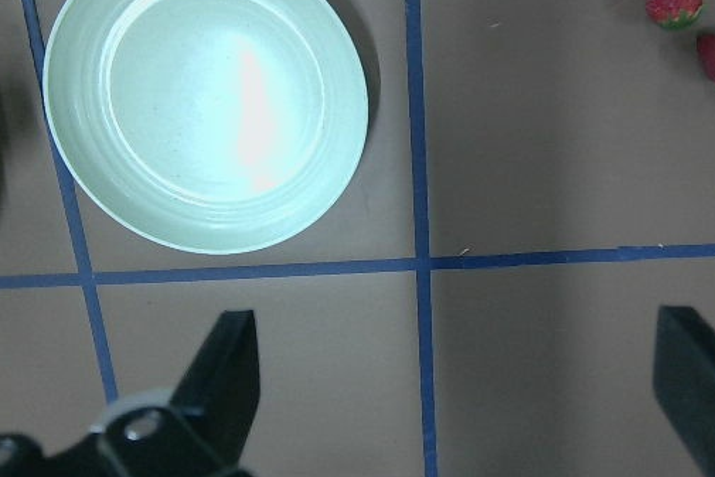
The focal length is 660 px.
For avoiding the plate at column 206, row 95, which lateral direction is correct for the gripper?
right

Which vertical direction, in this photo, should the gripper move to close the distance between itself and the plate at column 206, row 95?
up

